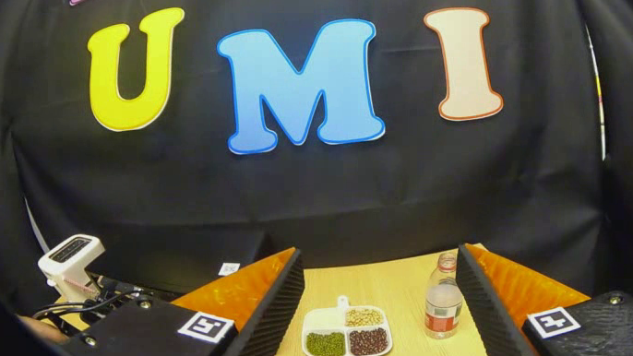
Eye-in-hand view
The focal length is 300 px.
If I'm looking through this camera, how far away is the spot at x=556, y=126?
Roughly 0.540 metres
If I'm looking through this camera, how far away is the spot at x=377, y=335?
Roughly 0.447 metres
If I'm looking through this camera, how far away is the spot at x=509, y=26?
Roughly 0.508 metres
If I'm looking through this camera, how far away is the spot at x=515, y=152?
Roughly 0.597 metres
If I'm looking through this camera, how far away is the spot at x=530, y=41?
Roughly 0.507 metres
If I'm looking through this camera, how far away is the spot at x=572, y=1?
Roughly 0.408 metres
